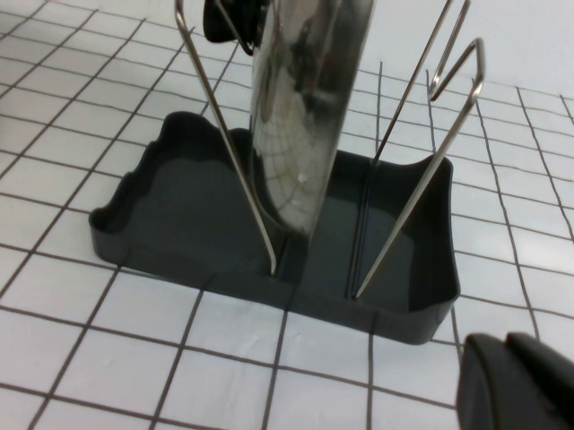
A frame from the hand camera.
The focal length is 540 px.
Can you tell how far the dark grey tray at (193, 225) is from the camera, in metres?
Looks like 0.343 m.
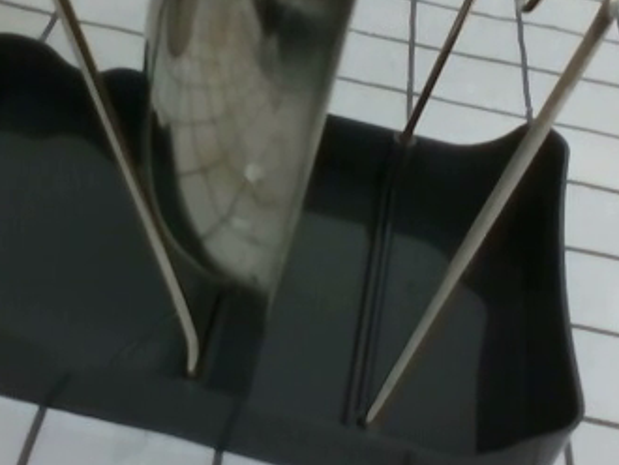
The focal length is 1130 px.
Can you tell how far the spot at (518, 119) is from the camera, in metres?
Looks like 0.462 m.
